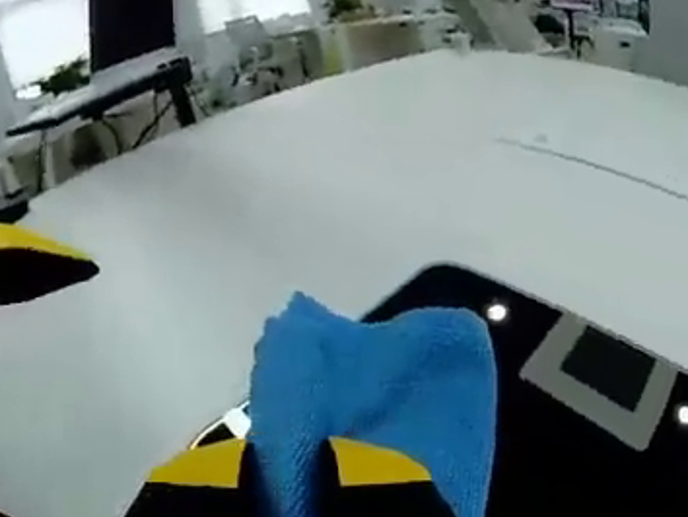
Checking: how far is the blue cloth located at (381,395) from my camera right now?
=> 12.5 cm or so.
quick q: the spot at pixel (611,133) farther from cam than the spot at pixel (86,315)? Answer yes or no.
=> Yes
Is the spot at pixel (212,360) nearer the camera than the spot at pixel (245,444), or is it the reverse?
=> the spot at pixel (245,444)
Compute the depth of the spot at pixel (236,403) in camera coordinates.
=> About 15.8 cm from the camera.
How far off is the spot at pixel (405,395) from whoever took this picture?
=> It's 12.4 cm away.
